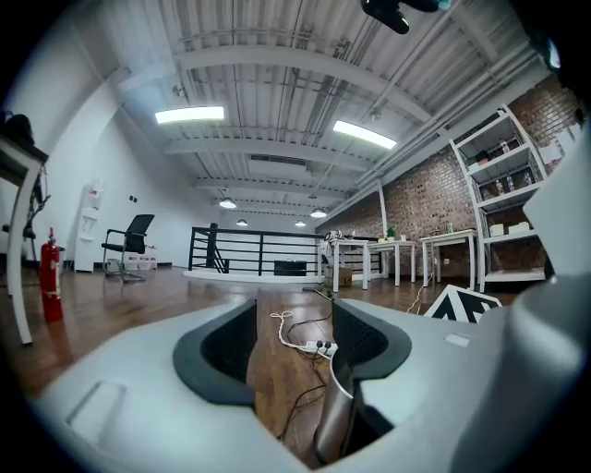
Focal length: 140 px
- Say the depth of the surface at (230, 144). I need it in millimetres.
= 2492
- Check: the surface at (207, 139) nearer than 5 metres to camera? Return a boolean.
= true
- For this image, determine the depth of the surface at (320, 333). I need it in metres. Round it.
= 0.74
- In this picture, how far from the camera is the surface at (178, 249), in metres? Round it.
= 3.30
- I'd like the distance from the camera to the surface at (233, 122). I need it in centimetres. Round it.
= 214
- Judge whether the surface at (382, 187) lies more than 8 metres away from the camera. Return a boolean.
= false
